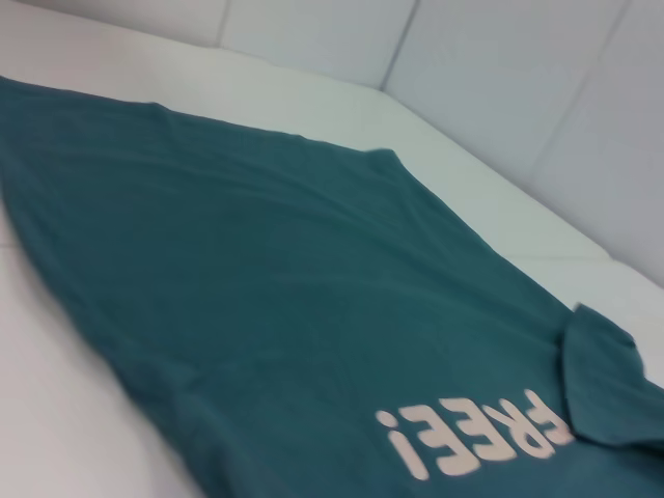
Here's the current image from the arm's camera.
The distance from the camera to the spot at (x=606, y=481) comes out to 0.436 m.
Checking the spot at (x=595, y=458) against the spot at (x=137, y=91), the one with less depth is the spot at (x=595, y=458).
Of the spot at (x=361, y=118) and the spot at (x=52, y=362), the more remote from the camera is the spot at (x=361, y=118).
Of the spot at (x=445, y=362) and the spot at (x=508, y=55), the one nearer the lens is the spot at (x=445, y=362).
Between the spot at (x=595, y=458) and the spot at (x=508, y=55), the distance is 0.811 m.
